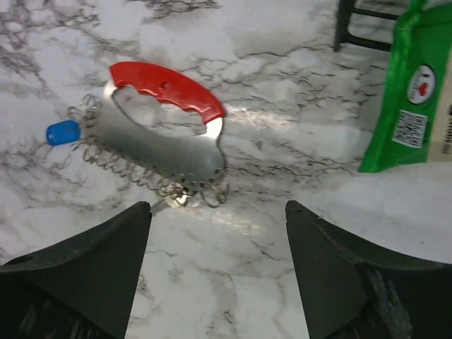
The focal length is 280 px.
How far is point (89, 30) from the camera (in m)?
0.27
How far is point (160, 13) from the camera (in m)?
0.24
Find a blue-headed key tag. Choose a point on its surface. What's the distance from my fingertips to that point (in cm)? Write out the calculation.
Where the fingertips would meet: pixel (216, 207), depth ≈ 14.9 cm
Blue-headed key tag: pixel (65, 132), depth ≈ 28.1 cm
Ahead = object depth − fingertip depth = 28.1 − 14.9 = 13.2 cm
Right of the fingertips ≈ -16.0 cm
Down from the fingertips ≈ -5.9 cm
Distance = √(ahead² + right² + down²) = √(13.2² + (-16.0)² + (-5.9)²) = 21.6 cm
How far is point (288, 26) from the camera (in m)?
0.21
